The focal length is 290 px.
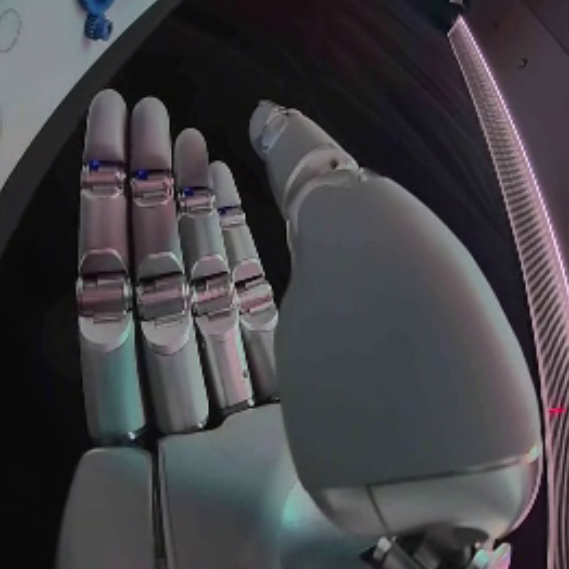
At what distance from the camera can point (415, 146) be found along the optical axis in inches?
47.43

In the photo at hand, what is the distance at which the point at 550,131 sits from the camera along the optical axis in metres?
1.264

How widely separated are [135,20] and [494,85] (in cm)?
267.7

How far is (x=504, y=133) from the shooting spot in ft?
5.511

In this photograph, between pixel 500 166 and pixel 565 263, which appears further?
pixel 500 166

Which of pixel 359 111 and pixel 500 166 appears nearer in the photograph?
pixel 359 111

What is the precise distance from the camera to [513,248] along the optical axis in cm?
151.3

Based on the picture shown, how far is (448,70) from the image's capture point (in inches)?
76.07

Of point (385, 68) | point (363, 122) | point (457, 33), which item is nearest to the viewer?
point (363, 122)

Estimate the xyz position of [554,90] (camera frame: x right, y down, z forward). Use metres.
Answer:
(1.779, -0.958, 1.204)

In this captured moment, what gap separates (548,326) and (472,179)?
0.829m

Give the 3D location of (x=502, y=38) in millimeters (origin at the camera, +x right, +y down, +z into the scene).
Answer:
(1880, -1644, 1672)

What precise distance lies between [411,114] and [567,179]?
1.046 metres

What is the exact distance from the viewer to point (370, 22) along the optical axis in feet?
4.591

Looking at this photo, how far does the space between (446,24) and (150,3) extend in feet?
11.194

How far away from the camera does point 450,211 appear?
1.199 metres

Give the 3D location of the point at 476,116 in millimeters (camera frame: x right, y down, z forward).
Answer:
(1626, -1099, 1945)

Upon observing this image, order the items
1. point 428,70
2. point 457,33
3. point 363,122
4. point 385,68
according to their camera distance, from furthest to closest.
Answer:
point 457,33 → point 428,70 → point 385,68 → point 363,122

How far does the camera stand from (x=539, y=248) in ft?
4.396

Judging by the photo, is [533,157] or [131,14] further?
[533,157]

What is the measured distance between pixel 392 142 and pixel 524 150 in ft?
4.243

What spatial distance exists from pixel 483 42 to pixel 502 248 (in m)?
1.808

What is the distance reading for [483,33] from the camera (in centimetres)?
192.1
